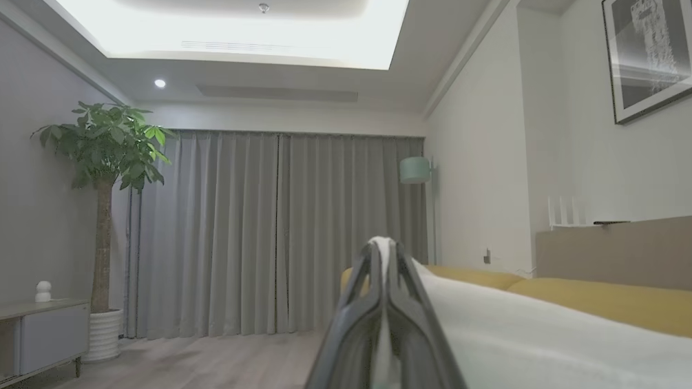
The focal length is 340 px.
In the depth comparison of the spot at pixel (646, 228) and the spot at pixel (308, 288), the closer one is the spot at pixel (646, 228).
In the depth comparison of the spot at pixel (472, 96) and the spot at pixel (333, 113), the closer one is the spot at pixel (472, 96).
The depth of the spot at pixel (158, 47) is 287 centimetres.
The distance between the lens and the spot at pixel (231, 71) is 311 centimetres.
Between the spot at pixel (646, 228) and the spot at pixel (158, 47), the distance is 334 centimetres.
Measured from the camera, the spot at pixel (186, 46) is 288 centimetres away.
